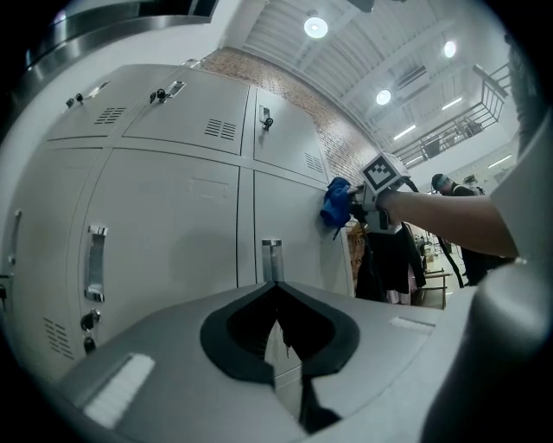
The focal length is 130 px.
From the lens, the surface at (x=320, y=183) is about 0.378 metres away.
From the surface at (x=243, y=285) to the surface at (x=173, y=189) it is 0.192 metres.
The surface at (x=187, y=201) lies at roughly 0.183 metres from the camera.
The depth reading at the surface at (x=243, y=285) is 0.190 metres.
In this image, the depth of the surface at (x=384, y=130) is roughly 3.332 metres.
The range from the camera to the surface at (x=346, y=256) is 0.341 metres.
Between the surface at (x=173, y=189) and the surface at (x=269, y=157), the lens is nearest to the surface at (x=173, y=189).
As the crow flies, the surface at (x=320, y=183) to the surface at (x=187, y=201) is 0.345 metres.
